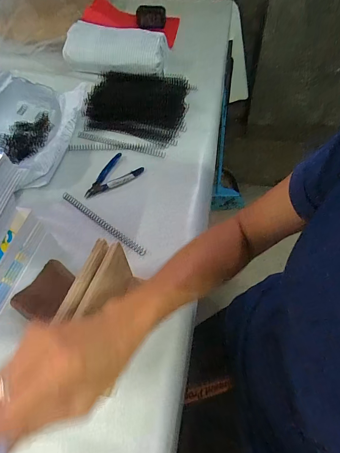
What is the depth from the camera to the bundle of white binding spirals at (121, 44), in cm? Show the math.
Edges: (64, 43), (166, 57)
Physical size across the view: about 26.6 cm
Size in the image = sqrt((166 - 64)^2 + (57 - 43)^2) = 103 px
Focal length: about 300 px
Distance from the camera = focal length * physical size / size in the image = 300 * 26.6 / 103 = 77.5 cm
